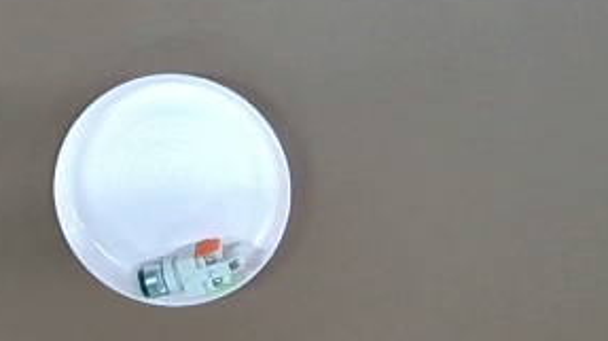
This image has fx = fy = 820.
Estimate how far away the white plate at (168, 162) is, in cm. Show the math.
Physical size ≈ 18.3 cm
Opposite edges: (56, 189), (289, 189)
Size in pixels = 289 − 56 = 233 px
Distance from the camera = focal length × physical size / size in pixels = 820 × 18.3 / 233 = 64.4 cm
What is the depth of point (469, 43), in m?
0.629
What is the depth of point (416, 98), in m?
0.637
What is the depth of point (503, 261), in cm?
64.8
